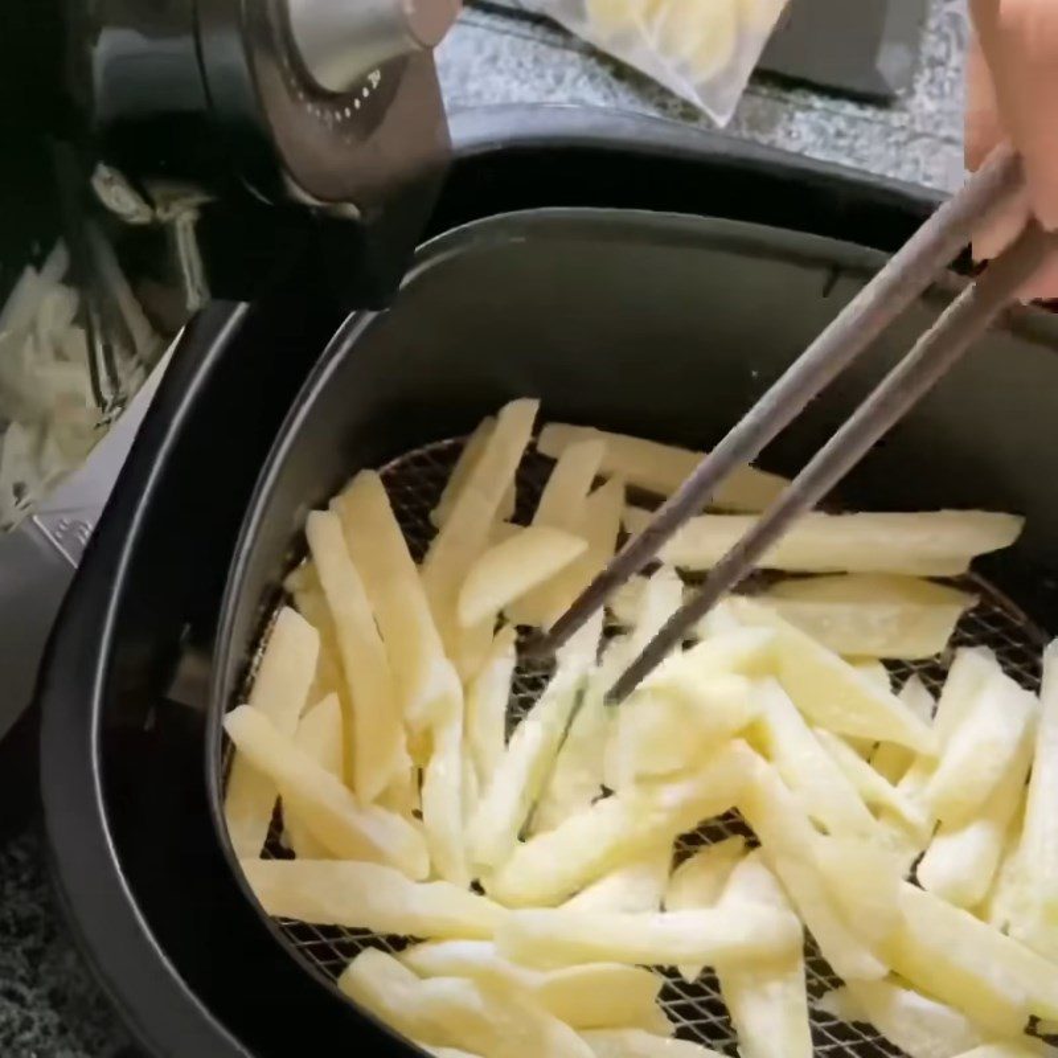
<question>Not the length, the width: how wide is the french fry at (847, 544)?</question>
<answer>1.3 cm</answer>
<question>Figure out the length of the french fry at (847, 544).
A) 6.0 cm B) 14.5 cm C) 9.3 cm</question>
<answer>C)</answer>
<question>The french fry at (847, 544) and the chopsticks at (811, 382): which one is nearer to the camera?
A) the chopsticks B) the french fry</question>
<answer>A)</answer>
